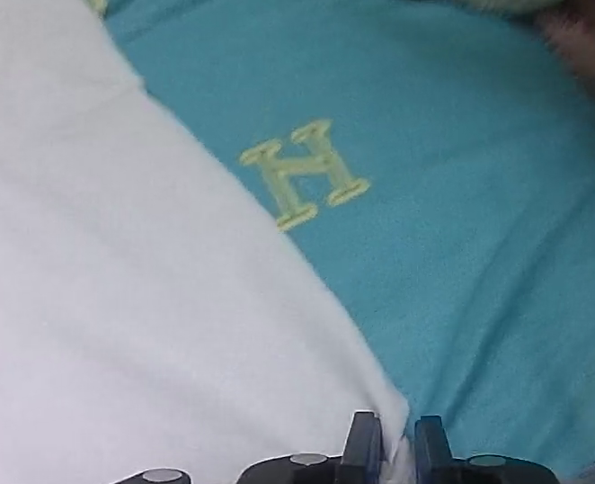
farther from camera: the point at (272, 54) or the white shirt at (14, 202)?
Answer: the point at (272, 54)
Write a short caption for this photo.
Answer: Gripper pinching cloth beside lettered fabric
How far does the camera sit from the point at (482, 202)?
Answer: 0.234 m
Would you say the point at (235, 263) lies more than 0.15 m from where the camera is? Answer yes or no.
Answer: yes
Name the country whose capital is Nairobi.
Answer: Nairobi is the capital of Kenya.
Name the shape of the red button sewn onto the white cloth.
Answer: There's no red button visible on the white cloth, which looks plain.
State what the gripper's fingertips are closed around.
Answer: a fold of white fabric
